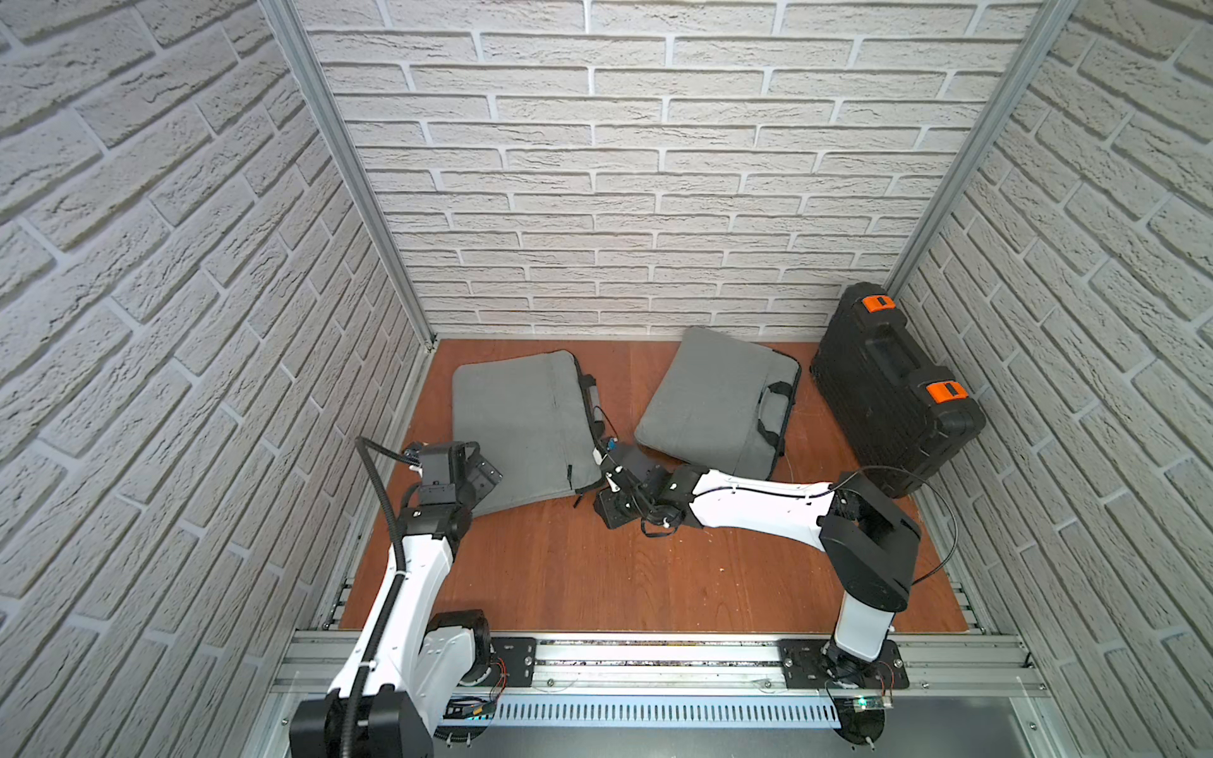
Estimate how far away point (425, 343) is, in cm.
124.9
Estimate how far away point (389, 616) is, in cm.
46.4
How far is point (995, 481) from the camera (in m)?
0.827
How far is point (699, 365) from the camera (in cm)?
113.0
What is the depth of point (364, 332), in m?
0.974
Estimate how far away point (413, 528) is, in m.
0.567
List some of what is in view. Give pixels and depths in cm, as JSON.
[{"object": "black tool case orange latches", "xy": [894, 407], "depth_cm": 85.5}, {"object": "aluminium base rail", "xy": [689, 664], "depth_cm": 76.7}]
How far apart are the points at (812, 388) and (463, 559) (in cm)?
87.6
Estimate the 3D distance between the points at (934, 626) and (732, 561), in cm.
35.5
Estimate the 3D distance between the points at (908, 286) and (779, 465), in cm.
54.0
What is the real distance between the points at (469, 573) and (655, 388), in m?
0.556
